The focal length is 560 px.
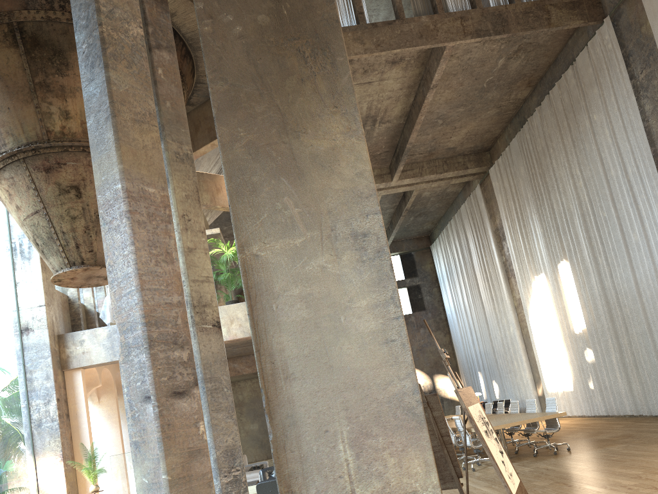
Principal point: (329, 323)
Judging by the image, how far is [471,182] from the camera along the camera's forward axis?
71.7 feet

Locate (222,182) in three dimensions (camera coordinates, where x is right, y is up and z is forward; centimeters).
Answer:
(-203, 268, 1077)

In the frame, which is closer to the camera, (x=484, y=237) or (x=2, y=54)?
(x=2, y=54)

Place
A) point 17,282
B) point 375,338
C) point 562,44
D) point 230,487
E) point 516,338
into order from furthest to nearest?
point 516,338 → point 562,44 → point 17,282 → point 230,487 → point 375,338

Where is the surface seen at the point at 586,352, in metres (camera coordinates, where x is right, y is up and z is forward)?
(7.06, -0.80, 15.45)

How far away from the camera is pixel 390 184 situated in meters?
19.6

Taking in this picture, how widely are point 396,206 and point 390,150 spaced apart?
5392 mm

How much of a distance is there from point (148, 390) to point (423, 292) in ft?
85.8

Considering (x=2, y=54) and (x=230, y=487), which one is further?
(x=2, y=54)

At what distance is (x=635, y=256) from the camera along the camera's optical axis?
41.7 ft

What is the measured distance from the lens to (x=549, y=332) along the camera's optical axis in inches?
681

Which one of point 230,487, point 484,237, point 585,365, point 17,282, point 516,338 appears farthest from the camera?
point 484,237

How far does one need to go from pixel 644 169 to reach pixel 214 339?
10.7 metres

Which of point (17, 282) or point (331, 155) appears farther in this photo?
point (17, 282)

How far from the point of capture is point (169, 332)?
10.8 feet

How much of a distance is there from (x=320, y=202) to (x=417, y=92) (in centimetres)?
1211

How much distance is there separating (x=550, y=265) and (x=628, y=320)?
11.7 ft

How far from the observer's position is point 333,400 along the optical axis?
3.92 meters

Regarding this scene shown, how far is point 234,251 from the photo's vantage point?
12.9 m

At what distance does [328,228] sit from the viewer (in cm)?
413

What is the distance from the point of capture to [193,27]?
267 inches

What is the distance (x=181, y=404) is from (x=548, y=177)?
1505 centimetres

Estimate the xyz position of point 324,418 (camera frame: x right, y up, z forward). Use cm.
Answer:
(-3, -65, 390)
